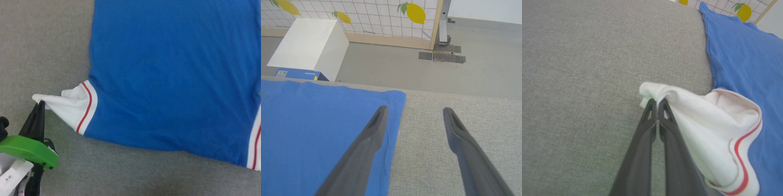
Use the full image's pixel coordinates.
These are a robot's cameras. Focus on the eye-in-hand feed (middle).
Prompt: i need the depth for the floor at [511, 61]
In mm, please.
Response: 655 mm.

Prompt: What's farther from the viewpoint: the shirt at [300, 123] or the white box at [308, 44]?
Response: The white box.

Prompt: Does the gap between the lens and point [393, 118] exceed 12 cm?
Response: Yep.

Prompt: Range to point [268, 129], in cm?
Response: 25.9 cm.

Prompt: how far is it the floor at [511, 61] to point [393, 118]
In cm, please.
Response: 79.5 cm.

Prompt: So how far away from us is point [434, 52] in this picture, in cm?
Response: 72.4 cm.

